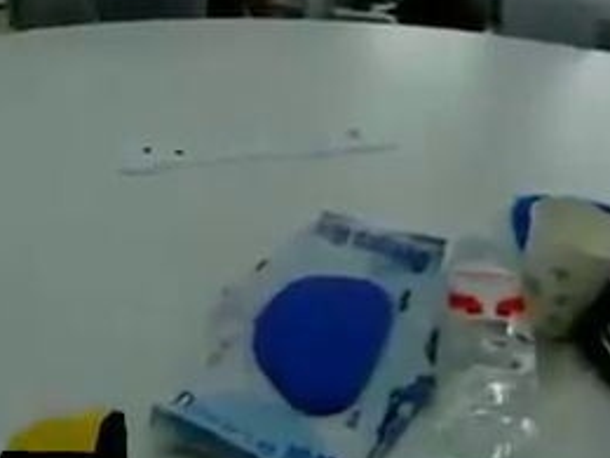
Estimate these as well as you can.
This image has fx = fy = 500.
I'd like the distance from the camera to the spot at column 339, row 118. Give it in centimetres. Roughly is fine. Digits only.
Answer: 57
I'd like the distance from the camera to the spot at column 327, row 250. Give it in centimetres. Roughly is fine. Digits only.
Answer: 38
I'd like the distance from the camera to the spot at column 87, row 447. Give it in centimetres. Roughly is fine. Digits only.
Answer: 10
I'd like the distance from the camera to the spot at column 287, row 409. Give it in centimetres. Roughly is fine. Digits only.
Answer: 27
